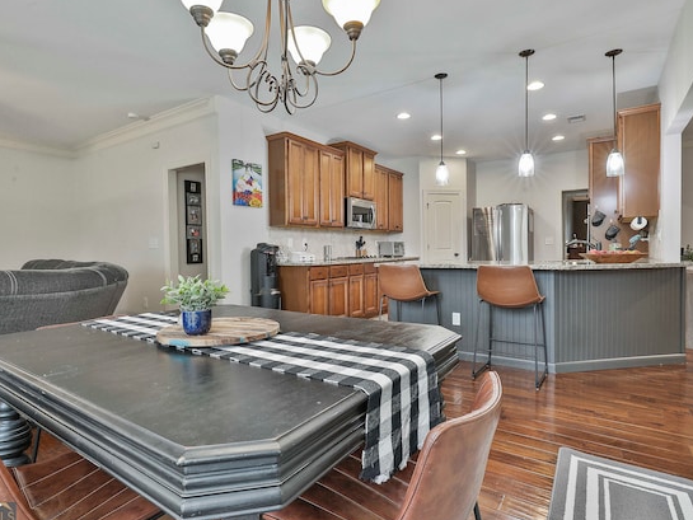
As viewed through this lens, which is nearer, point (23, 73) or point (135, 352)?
point (135, 352)

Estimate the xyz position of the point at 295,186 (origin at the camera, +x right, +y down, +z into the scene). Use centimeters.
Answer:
(-64, -93, 490)

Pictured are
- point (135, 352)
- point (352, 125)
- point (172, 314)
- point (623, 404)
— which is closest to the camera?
point (135, 352)

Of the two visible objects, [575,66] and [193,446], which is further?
[575,66]

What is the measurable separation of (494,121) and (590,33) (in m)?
2.07

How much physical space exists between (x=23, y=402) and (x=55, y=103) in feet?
15.1

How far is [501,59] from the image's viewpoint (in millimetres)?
3469

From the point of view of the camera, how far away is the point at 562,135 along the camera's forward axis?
5791mm

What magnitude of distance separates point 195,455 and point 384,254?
6723 millimetres

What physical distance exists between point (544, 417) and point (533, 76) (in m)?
3.18

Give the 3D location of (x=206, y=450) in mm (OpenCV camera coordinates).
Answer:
(-219, 299, 609)

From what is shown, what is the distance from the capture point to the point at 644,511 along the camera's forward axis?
5.10ft

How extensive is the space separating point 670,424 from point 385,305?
4051 millimetres

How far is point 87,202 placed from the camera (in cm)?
599

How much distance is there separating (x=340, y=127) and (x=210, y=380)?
16.3 feet

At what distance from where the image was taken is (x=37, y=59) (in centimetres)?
329

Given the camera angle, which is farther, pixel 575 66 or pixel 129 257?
pixel 129 257

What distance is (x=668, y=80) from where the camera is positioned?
344cm

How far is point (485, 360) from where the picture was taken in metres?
3.56

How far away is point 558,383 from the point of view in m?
3.00

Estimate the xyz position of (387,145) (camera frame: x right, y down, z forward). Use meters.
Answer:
(0.67, -1.88, 6.38)

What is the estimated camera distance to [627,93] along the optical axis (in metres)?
4.28

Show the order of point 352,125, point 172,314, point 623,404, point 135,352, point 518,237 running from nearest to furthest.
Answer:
point 135,352, point 172,314, point 623,404, point 352,125, point 518,237
